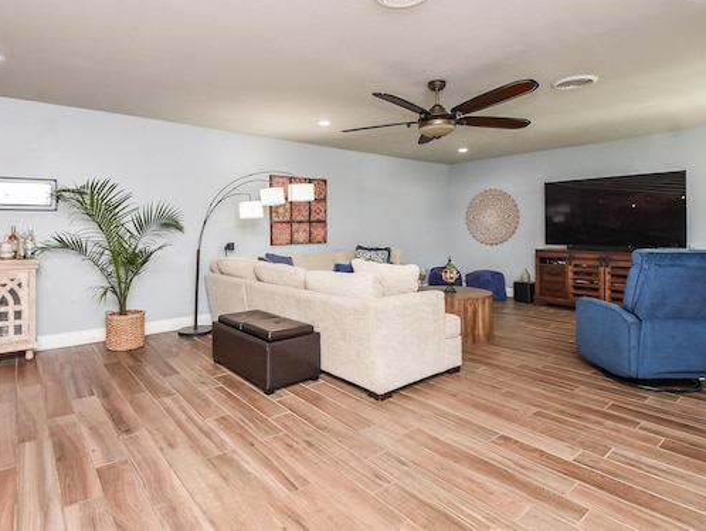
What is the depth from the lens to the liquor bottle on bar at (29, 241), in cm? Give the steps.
Edge pixels: (30, 227), (30, 259)
True span across the line of sight: about 31.1 cm
Span in the image = 259 - 227 = 32 px
Focal length: about 430 px
Depth = focal length * true span / span in the image = 430 * 31.1 / 32 = 417.9 cm
